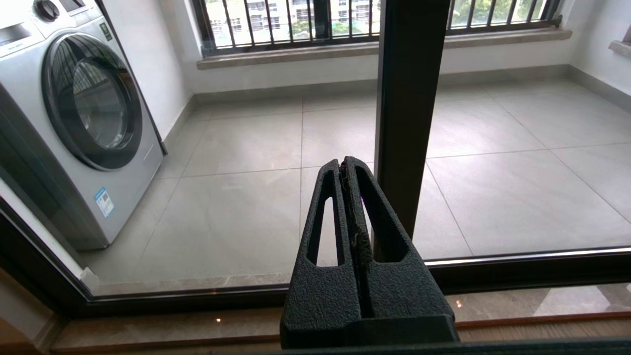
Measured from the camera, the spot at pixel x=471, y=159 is 1.41m away.
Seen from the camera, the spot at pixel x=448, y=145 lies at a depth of 1.49m.
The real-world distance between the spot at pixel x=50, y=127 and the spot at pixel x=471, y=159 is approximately 1.53m.
